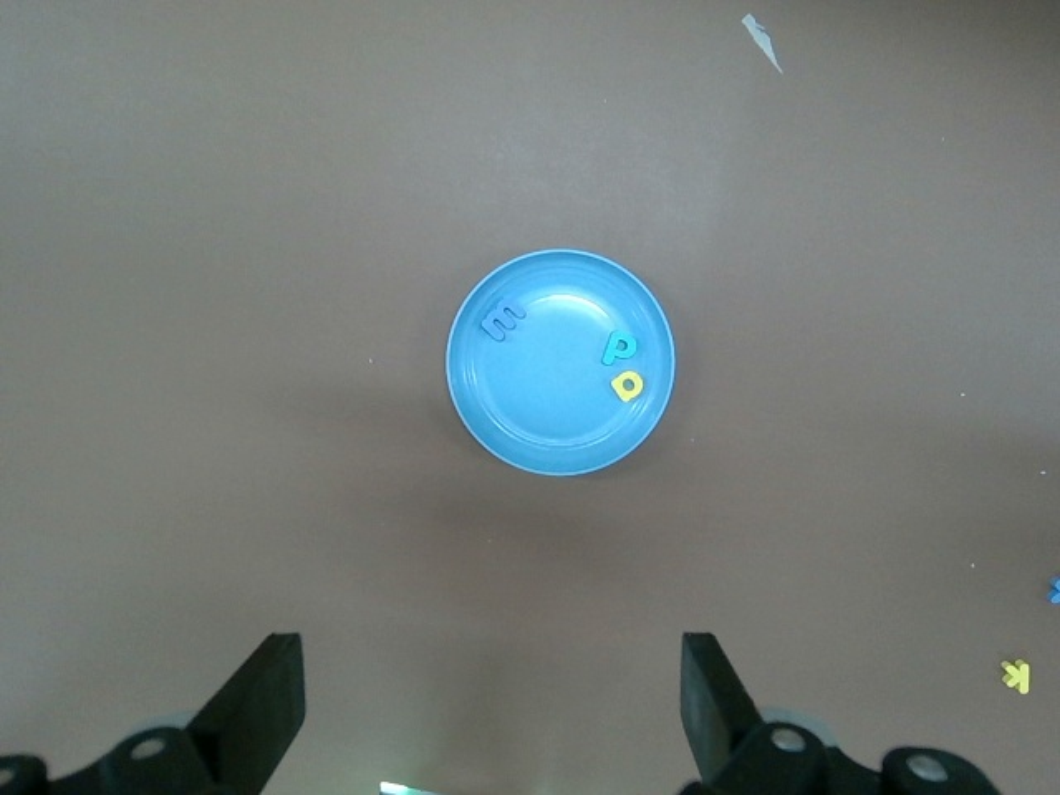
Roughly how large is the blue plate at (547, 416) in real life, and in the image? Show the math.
Actual span ≈ 19.8 cm
Edge pixels: (446, 363), (674, 363)
Span in the image = 674 − 446 = 228 px
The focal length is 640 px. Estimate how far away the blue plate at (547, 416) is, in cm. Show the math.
Depth = focal length × actual span ÷ span in the image = 640 × 19.8 ÷ 228 = 55.6 cm
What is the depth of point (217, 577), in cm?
62.7
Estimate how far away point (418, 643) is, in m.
0.636
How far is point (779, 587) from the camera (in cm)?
61.8
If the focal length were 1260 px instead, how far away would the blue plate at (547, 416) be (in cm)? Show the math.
Depth = focal length × actual span ÷ span in the image = 1260 × 19.8 ÷ 228 = 109.4 cm
